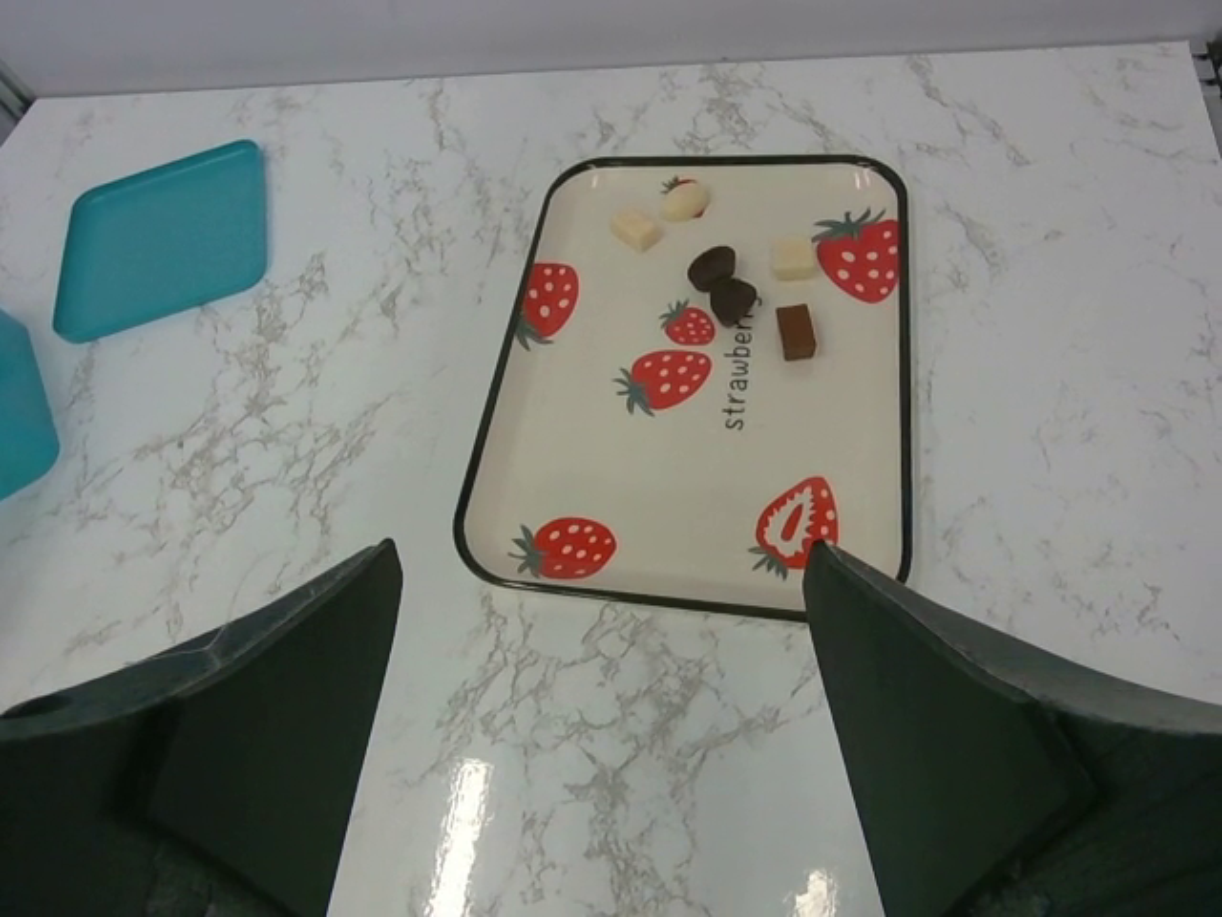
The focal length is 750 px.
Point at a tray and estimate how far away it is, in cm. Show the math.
Pixel: (604, 491)
Edge pixels: (491, 386), (907, 386)
Size in pixels = 907 − 491 = 416 px
Real size ≈ 26.8 cm
Depth = focal length × real size / size in pixels = 750 × 26.8 / 416 = 48.3 cm
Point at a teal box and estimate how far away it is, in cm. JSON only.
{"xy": [27, 428], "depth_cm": 53.9}
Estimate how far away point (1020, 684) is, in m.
0.08
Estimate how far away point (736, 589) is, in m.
0.42
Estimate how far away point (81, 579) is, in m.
0.51
